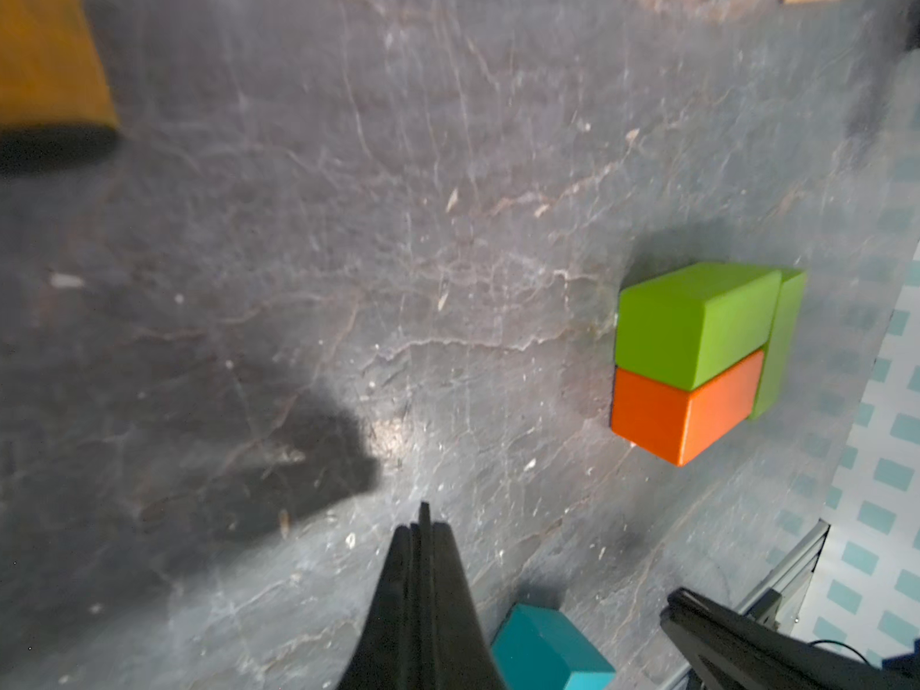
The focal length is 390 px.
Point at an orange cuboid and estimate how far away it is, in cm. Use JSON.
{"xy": [673, 422], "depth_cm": 14.4}
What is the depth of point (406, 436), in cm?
11.1
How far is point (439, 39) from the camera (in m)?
0.089
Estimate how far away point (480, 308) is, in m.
0.115
